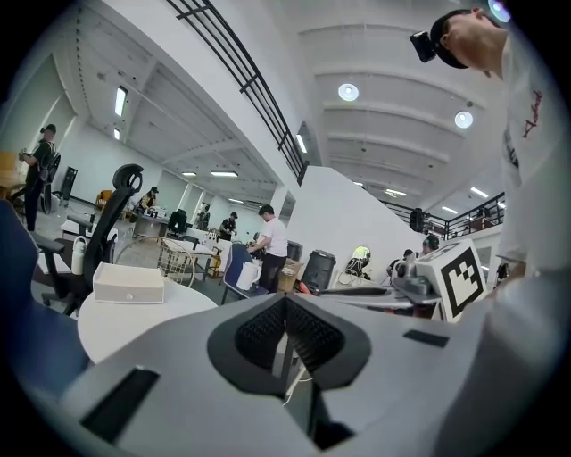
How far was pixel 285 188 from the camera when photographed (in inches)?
136.04

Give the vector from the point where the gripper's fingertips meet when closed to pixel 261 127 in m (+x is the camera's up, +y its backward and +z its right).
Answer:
(1.847, -1.924, -0.409)

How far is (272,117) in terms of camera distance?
2442 mm

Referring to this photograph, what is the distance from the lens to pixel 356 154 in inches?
230.63

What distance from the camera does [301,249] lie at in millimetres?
3320

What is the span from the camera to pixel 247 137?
6.201ft

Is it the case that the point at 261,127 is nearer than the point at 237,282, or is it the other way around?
the point at 237,282

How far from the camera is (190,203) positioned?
5237mm

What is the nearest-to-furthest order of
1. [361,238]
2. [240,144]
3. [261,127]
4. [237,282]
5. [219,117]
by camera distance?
[237,282], [219,117], [261,127], [240,144], [361,238]

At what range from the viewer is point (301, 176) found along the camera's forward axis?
4.337 metres

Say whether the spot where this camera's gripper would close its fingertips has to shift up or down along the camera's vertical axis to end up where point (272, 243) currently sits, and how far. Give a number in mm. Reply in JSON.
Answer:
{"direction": "down", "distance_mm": 147}

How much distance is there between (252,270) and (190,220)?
5.718 metres

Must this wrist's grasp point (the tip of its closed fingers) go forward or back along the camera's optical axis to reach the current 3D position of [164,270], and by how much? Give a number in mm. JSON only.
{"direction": "forward", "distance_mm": 1295}

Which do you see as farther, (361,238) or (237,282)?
(361,238)

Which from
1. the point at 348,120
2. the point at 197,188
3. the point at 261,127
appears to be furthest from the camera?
the point at 197,188

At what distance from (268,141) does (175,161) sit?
3749 mm

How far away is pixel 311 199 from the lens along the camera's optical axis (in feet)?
13.071

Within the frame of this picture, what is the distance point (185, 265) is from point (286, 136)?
3.615 meters

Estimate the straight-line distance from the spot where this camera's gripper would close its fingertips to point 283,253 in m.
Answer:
1.791

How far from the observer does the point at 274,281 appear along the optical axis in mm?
1851

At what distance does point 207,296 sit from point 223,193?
511.8 cm

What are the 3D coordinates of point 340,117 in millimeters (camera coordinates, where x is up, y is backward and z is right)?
(4468, -4268, 2228)

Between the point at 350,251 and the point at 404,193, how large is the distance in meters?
6.628

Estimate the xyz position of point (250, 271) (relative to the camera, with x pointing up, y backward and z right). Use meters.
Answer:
(-0.438, -1.314, -0.349)

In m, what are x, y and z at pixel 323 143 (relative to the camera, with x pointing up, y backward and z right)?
(3.776, -5.247, 1.706)

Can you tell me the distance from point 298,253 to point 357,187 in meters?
2.565
